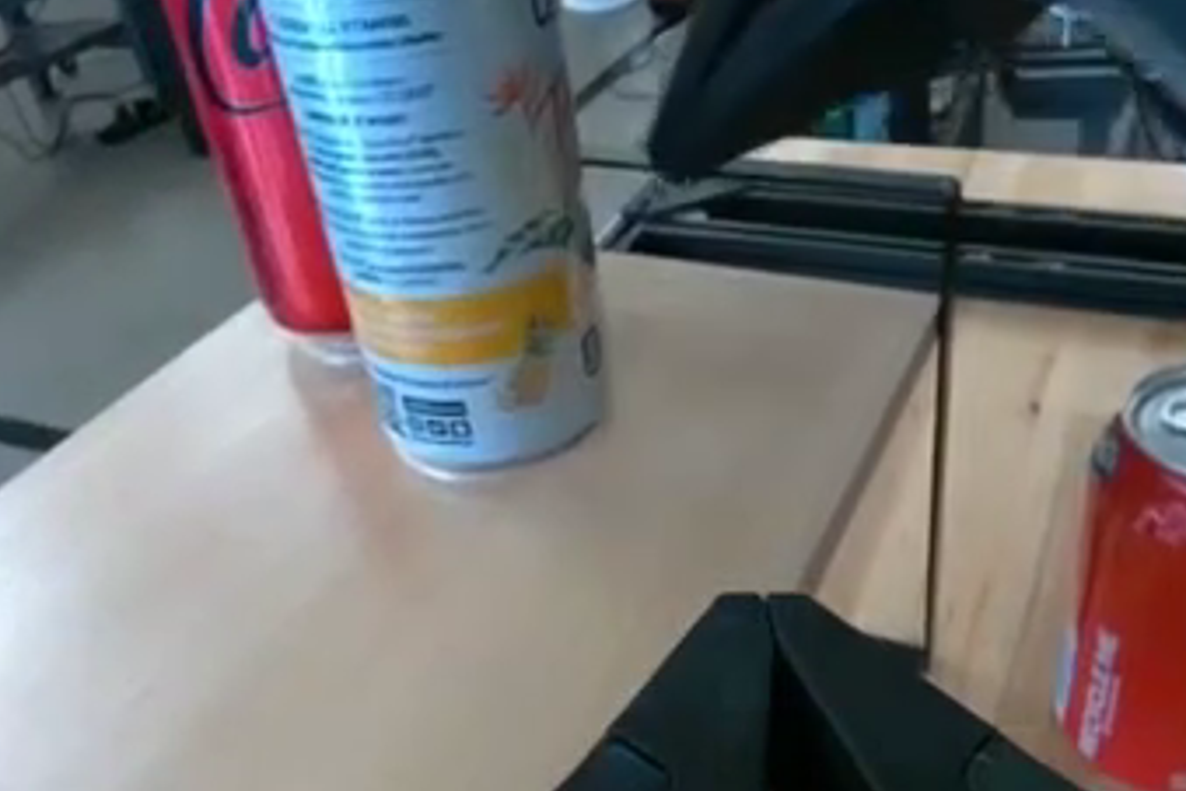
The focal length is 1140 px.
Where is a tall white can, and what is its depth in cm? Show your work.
Location: (428, 127)
Edges: (306, 149), (570, 99)
Apparent size = sqrt((570 - 306)^2 + (149 - 99)^2) = 269 px
True size ≈ 5.4 cm
Depth = focal length * true size / apparent size = 1140 * 5.4 / 269 = 22.9 cm
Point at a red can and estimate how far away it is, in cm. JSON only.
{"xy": [239, 71], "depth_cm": 26.2}
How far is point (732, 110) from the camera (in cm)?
25.2
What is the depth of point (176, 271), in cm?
269.0
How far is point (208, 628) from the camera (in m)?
0.232
